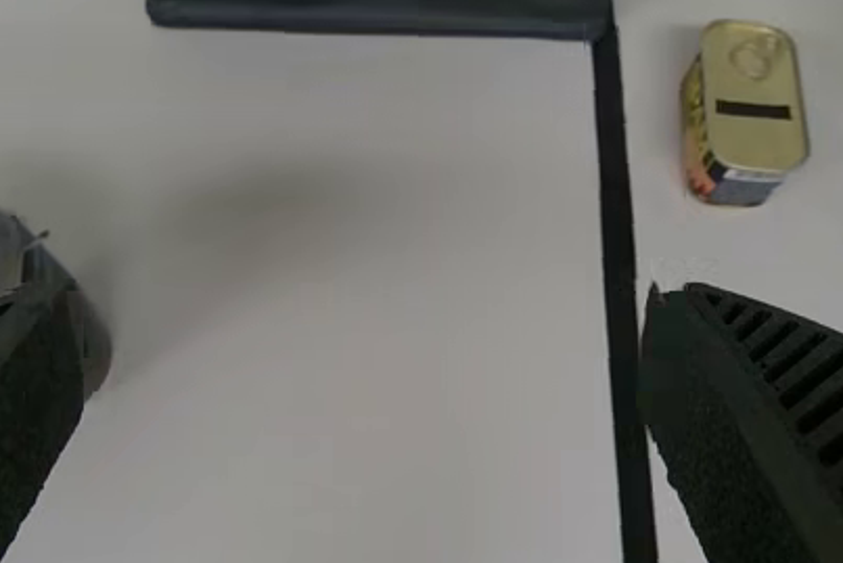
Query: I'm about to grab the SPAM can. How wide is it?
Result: Close to 6.5 cm.
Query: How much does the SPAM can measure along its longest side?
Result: About 10.9 cm, I think.
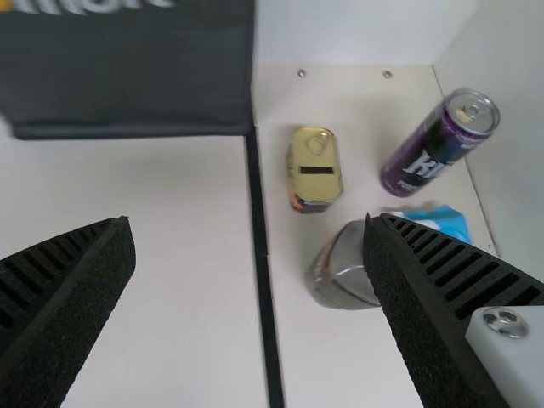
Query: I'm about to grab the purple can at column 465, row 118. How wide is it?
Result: Close to 5.3 cm.
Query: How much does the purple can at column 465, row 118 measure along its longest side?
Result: About 15.9 cm, I think.
